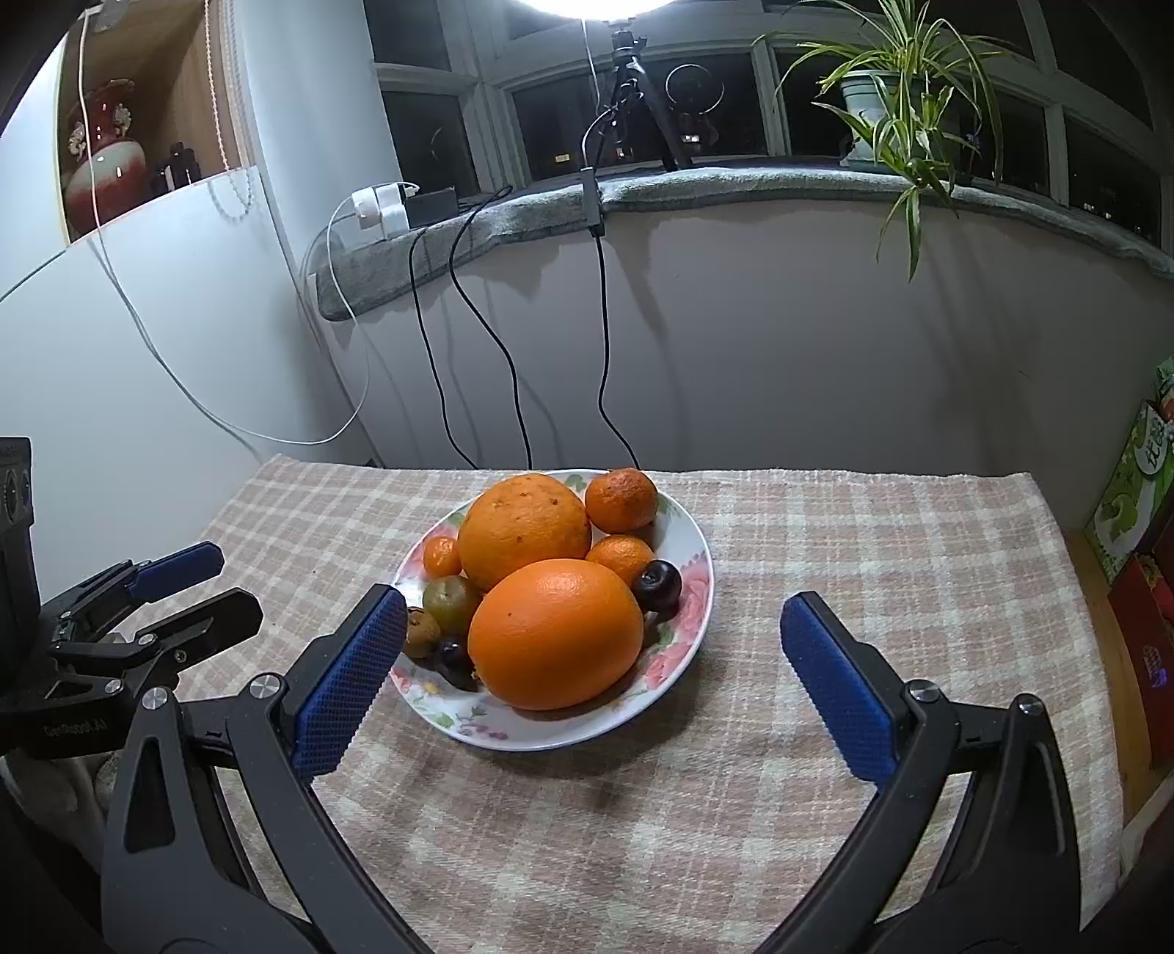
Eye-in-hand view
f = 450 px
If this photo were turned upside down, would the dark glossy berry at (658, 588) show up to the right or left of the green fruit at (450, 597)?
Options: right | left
left
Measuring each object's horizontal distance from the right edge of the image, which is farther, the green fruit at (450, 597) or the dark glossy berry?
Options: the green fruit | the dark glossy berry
the green fruit
